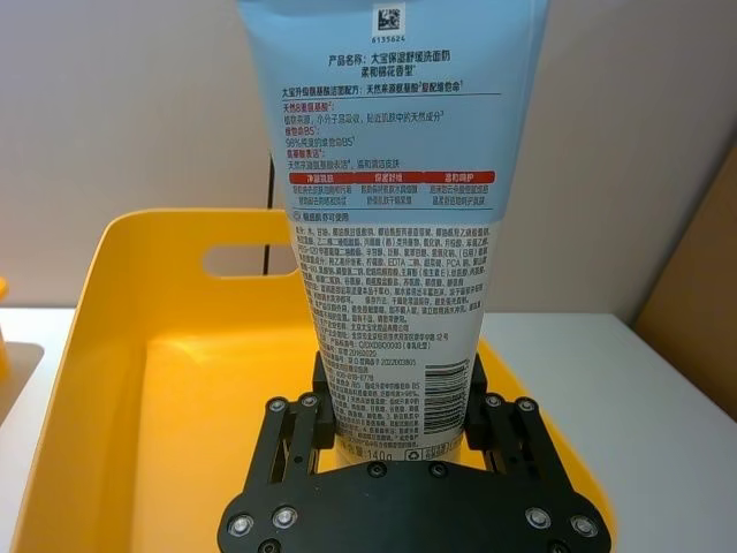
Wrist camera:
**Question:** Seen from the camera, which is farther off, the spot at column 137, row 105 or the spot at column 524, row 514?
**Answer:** the spot at column 137, row 105

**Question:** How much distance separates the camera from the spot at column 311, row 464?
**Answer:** approx. 0.135 meters

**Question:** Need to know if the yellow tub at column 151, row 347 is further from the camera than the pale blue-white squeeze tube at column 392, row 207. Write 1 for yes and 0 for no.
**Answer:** 1

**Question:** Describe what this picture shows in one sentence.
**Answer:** A black gripper holds a blue and white squeeze tube covered in Chinese text, with a yellow plastic bin behind it.

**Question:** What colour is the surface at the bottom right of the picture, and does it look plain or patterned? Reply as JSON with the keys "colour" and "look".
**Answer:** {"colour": "white", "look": "plain"}

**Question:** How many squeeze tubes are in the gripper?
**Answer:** Just one

